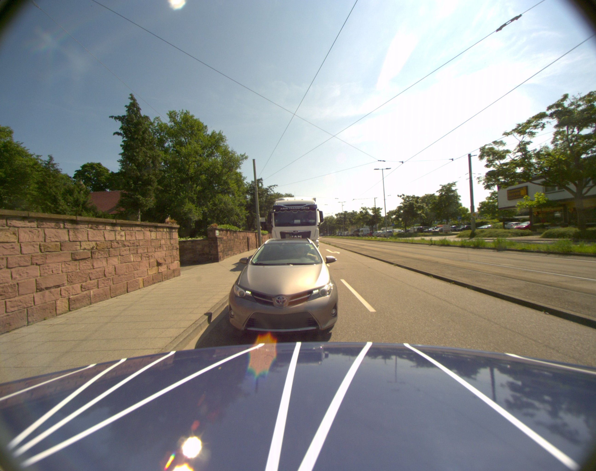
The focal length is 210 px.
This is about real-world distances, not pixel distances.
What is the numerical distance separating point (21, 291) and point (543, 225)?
4209 centimetres

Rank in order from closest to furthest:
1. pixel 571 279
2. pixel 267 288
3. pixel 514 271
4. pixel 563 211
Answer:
pixel 267 288 < pixel 571 279 < pixel 514 271 < pixel 563 211

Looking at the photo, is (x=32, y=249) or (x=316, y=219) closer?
(x=32, y=249)

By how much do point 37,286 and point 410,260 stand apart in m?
12.8

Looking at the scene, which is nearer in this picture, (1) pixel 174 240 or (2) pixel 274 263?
(2) pixel 274 263

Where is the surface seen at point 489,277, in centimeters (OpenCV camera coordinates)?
(602, 126, 662)

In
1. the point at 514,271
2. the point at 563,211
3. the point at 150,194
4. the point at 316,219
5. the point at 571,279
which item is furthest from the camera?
the point at 563,211

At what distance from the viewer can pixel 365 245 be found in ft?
79.2

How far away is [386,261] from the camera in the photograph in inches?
443

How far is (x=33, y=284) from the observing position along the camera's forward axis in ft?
12.1

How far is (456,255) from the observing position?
38.9 feet

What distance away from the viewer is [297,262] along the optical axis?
16.3 feet

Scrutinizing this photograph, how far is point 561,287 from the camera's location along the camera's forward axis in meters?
5.22

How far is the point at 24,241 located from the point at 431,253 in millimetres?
16464

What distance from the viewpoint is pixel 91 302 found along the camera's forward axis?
466 cm

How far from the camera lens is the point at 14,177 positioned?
23.5m

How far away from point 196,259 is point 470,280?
1330 cm

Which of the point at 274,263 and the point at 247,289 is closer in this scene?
the point at 247,289

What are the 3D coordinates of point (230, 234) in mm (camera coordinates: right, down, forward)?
(-5038, -279, 15238)

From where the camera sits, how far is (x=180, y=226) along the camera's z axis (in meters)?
42.5

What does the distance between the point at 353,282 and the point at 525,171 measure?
22.3 m

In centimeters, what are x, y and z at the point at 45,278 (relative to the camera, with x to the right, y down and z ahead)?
(-467, 75, 385)

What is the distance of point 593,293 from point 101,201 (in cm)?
5511
